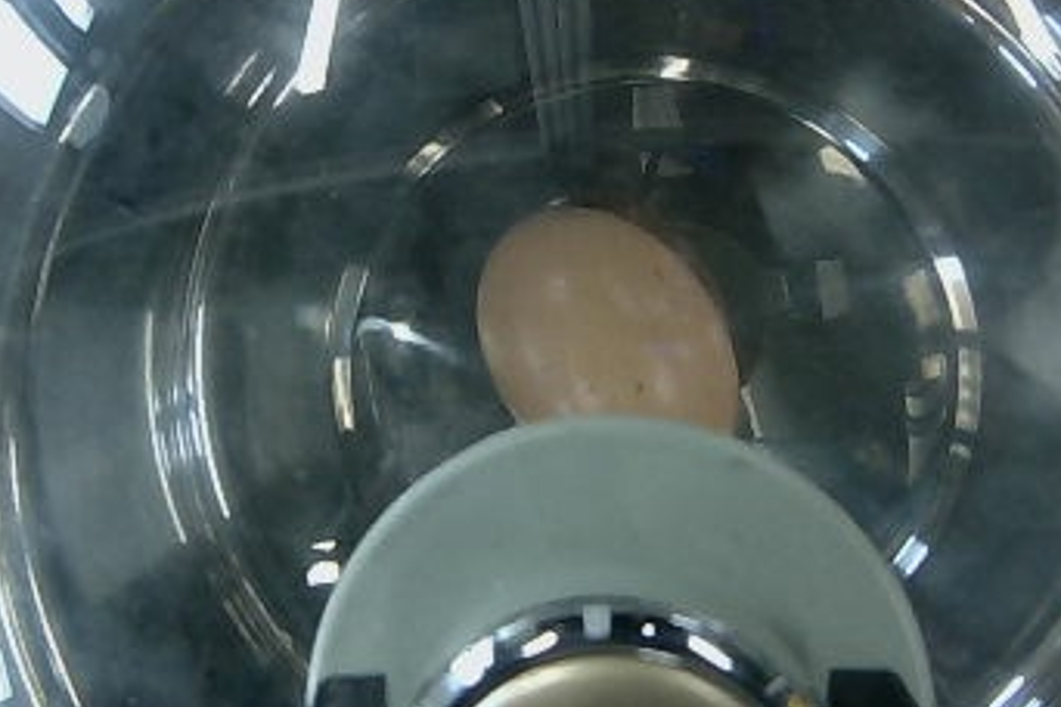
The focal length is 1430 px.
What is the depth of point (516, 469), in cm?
16.1
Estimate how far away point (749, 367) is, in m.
0.290
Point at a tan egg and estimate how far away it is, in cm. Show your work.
Position in the image: (597, 320)
Edge pixels: (480, 310), (725, 325)
Size in pixels = sqrt((725 - 480)**2 + (325 - 310)**2) = 245 px
Real size ~ 4.8 cm
Distance from the camera = focal length * real size / size in pixels = 1430 * 4.8 / 245 = 28.0 cm
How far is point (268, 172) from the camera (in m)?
0.273
